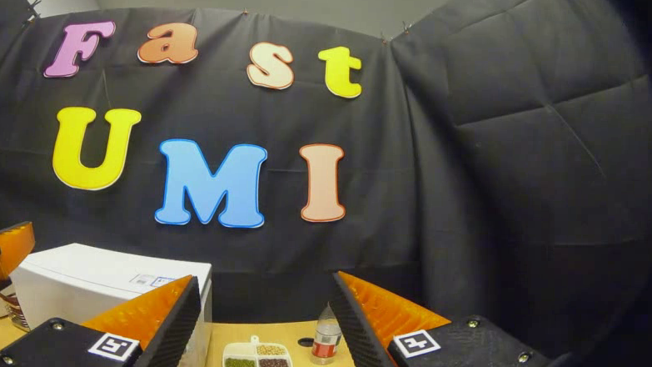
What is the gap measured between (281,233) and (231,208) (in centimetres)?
18.5

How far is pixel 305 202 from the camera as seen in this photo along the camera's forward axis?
86.6 cm

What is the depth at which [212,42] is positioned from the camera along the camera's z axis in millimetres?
786

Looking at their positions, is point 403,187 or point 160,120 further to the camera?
point 403,187

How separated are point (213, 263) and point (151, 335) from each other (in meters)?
0.75

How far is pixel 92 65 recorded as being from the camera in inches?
23.28

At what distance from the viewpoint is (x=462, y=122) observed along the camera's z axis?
27.72 inches

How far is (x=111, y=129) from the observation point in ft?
2.06

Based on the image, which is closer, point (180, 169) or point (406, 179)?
point (180, 169)

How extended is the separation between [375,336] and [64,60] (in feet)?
4.08

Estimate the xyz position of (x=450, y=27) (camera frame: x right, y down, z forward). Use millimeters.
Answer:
(474, -575, 694)

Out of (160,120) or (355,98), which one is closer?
(160,120)

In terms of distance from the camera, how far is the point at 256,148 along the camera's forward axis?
2.663 feet

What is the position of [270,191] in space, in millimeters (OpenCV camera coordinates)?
(-175, 29, 823)

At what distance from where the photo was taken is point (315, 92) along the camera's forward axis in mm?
907

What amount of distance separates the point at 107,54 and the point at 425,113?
1.20 meters

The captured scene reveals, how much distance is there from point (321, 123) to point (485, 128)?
544mm

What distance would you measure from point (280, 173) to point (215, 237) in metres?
0.31

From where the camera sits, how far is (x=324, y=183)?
2.900 feet

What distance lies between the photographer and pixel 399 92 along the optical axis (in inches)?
37.56

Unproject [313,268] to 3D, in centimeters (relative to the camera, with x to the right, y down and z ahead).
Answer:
(-3.1, 32.2, 85.5)
